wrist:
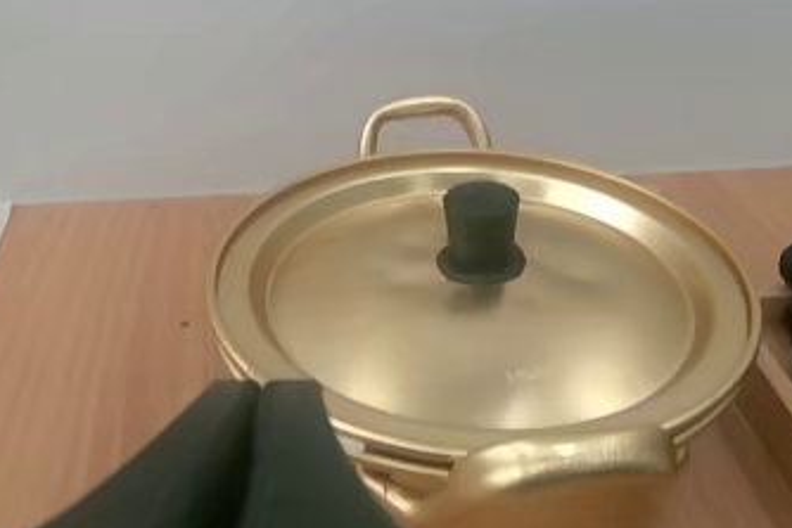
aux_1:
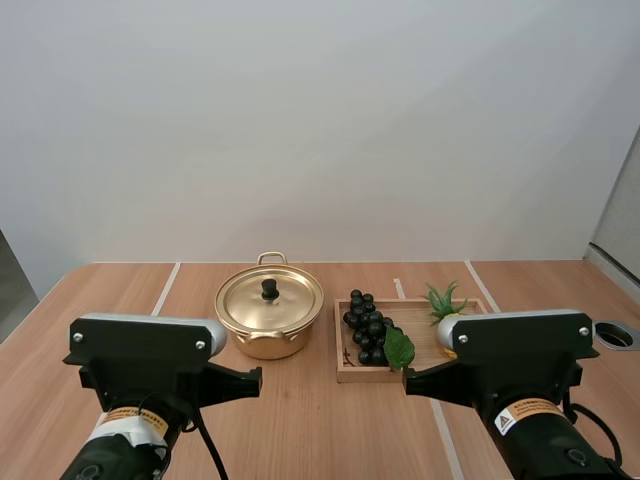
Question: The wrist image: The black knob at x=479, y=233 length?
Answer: Around 3.2 cm

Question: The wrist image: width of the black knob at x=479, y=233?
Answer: Around 2.1 cm

